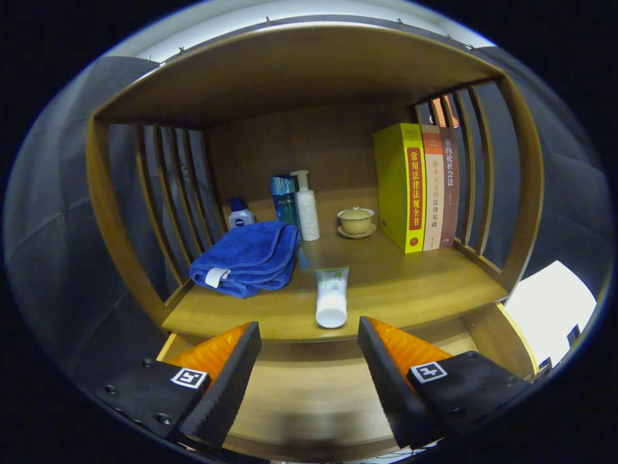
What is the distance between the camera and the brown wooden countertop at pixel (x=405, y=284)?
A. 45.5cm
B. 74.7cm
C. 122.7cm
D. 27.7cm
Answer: D.
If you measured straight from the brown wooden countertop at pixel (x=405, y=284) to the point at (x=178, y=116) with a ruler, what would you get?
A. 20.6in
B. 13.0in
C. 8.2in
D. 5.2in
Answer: A.
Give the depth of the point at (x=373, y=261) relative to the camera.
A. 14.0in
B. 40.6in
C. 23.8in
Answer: A.
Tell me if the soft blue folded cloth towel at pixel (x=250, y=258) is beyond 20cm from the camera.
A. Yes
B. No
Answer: A.
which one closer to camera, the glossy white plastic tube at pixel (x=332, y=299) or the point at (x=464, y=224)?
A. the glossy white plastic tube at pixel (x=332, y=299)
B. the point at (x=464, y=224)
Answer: A.
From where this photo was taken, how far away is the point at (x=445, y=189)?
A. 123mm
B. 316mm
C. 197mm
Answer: B.
